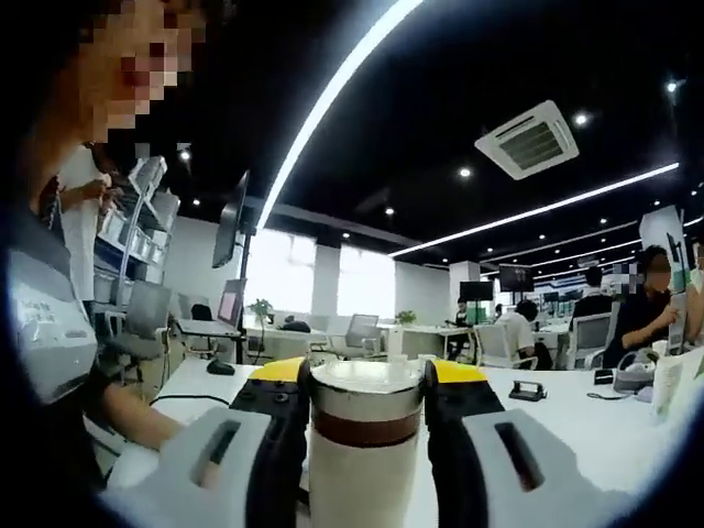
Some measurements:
the depth at the point at (x=480, y=312)? I need it in metres.

Looking through the camera, the point at (x=480, y=312) is about 3.55 m away.

the depth at the point at (x=394, y=184)? I need it in metres.

Looking through the camera, the point at (x=394, y=184) is about 3.37 m away.

the depth at the point at (x=519, y=317)? I need it in metres.

Looking through the camera, the point at (x=519, y=317) is about 1.74 m away.

the depth at the point at (x=425, y=185)? I need it in metres.

Looking through the camera, the point at (x=425, y=185) is about 3.32 m away.

